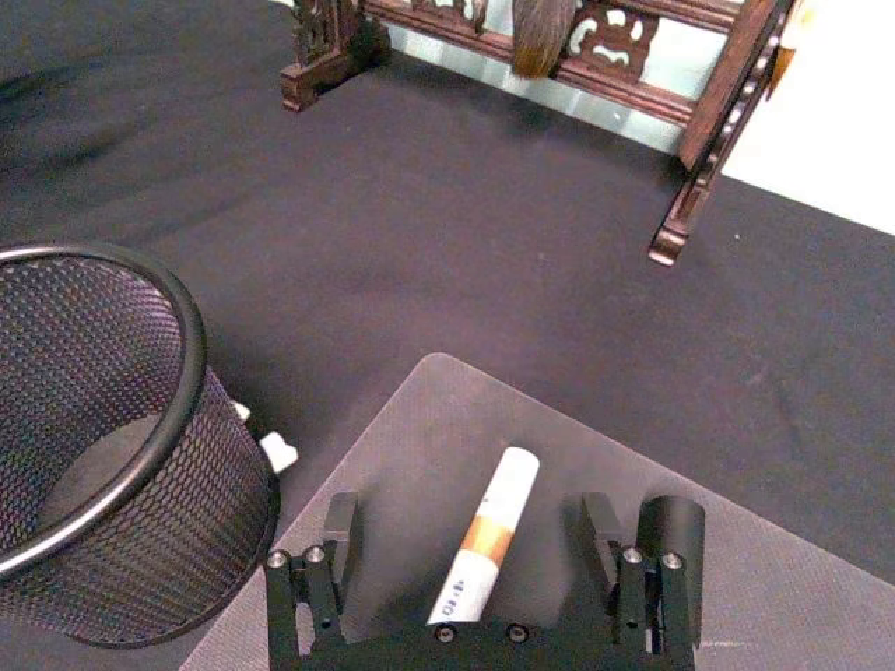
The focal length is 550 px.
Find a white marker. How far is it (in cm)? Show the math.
Position in the image: (473, 572)
Opposite edges: (467, 532), (507, 550)
Span in the image = √((507 - 467)² + (550 - 532)²) = 44 px
Physical span ≈ 1.5 cm
Distance from the camera = focal length × physical span / span in the image = 550 × 1.5 / 44 = 18.8 cm
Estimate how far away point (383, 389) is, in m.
0.234
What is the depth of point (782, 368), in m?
0.248
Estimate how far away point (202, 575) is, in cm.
15.7
